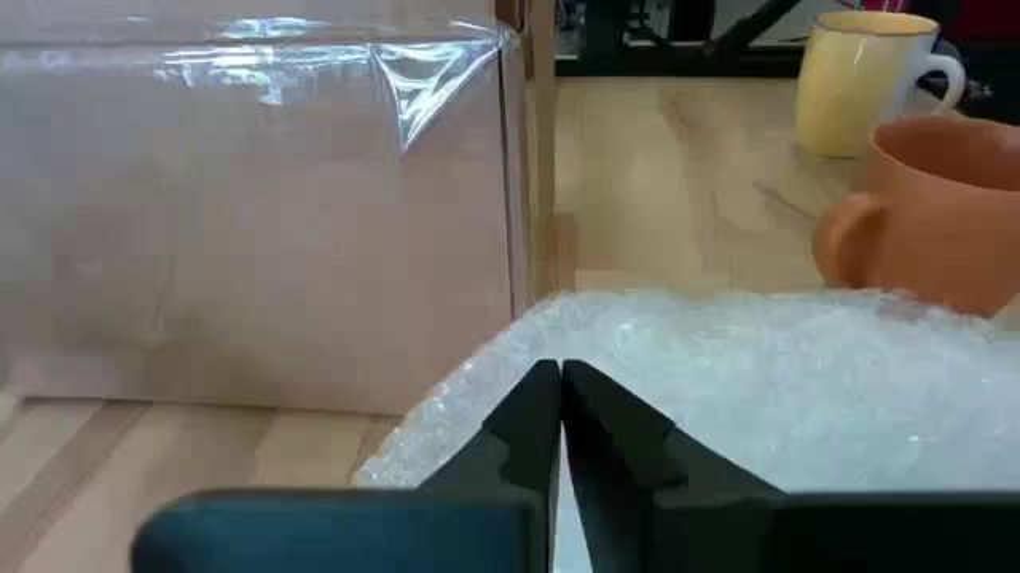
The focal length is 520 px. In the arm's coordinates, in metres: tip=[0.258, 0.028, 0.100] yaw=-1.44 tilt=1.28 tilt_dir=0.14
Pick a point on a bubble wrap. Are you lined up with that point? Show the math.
Bubble wrap: at (765, 397)
Spot straight below the gripper: below the image
Offset right in the image ≈ 0.088 m
Offset up in the image ≈ 0.065 m
Image right, in the arm's axes = (cos(yaw), sin(yaw)) = (cos(-1.44), sin(-1.44)) = (0.130, -0.991)
Image up, in the arm's axes = (-sin(yaw), cos(yaw)) = (0.991, 0.130)
Move = offset right * image right + offset up * image up = 0.088 * (0.130, -0.991) + 0.065 * (0.991, 0.130) = (0.076, -0.079) m
Goal = tip + move = (0.258, 0.028) + (0.076, -0.079) = (0.334, -0.051) m
Length of the move = sqrt(0.076^2 + (-0.079)^2) = 0.110 m
Lined up (within 0.02 m)? 0.110 >= 0.02, so no
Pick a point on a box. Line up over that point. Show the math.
Box: at (262, 223)
Spot straight below the gripper: below the image
Offset right in the image ≈ -0.105 m
Offset up in the image ≈ 0.093 m
Image right, in the arm's axes = (cos(yaw), sin(yaw)) = (cos(-1.44), sin(-1.44)) = (0.130, -0.991)
Image up, in the arm's axes = (-sin(yaw), cos(yaw)) = (0.991, 0.130)
Move = offset right * image right + offset up * image up = -0.105 * (0.130, -0.991) + 0.093 * (0.991, 0.130) = (0.079, 0.116) m
Goal = tip + move = (0.258, 0.028) + (0.079, 0.116) = (0.337, 0.144) m
Length of the move = sqrt(0.079^2 + 0.116^2) = 0.140 m
Lined up before the move (within 0.02 m)? 0.140 >= 0.02, so no
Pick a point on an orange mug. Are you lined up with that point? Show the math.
Orange mug: at (944, 215)
Spot straight below the gripper: below the image
Offset right in the image ≈ 0.180 m
Offset up in the image ≈ 0.128 m
Image right, in the arm's axes = (cos(yaw), sin(yaw)) = (cos(-1.44), sin(-1.44)) = (0.130, -0.991)
Image up, in the arm's axes = (-sin(yaw), cos(yaw)) = (0.991, 0.130)
Move = offset right * image right + offset up * image up = 0.180 * (0.130, -0.991) + 0.128 * (0.991, 0.130) = (0.150, -0.162) m
Goal = tip + move = (0.258, 0.028) + (0.150, -0.162) = (0.408, -0.134) m
Length of the move = sqrt(0.150^2 + (-0.162)^2) = 0.221 m
Lined up (within 0.02 m)? 0.221 >= 0.02, so no
